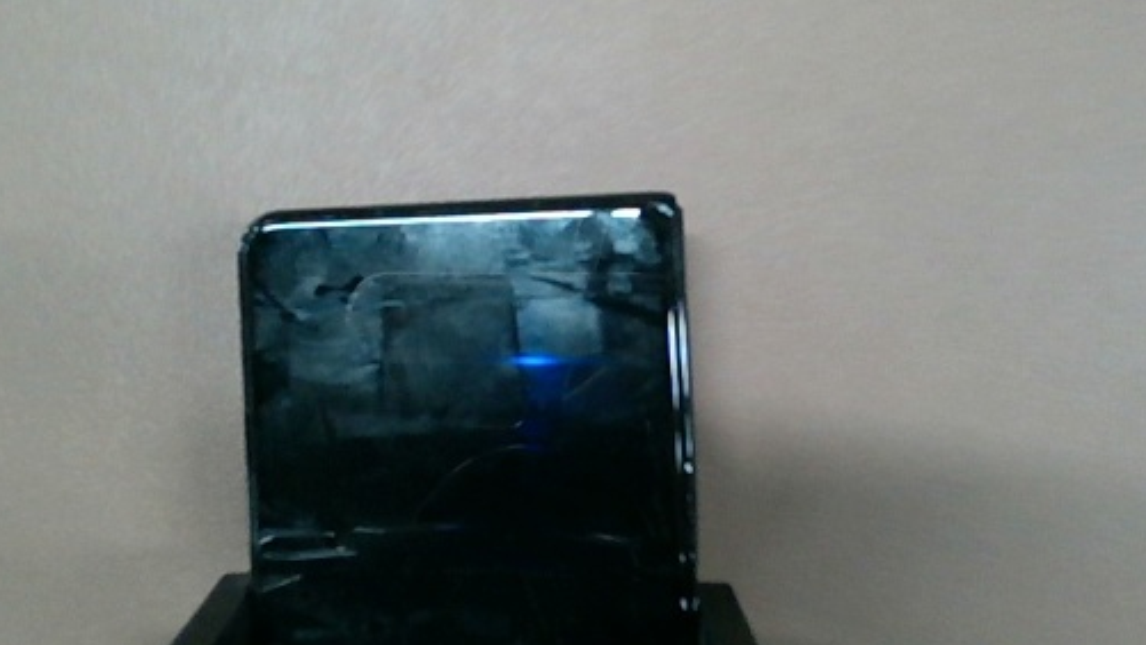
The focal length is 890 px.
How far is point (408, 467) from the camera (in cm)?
13.4
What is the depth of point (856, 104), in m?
0.163
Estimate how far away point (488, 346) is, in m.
0.134
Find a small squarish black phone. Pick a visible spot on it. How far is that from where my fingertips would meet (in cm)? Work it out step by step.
Where the fingertips would meet: pixel (485, 616), depth ≈ 16.4 cm
Small squarish black phone: pixel (474, 467), depth ≈ 13.4 cm
Forward = object depth - fingertip depth = 13.4 - 16.4 = -3.0 cm
Right of the fingertips ≈ 0.0 cm
Down from the fingertips ≈ -3.4 cm
Distance = √(forward² + right² + down²) = √((-3.0)² + 0.0² + (-3.4)²) = 4.5 cm
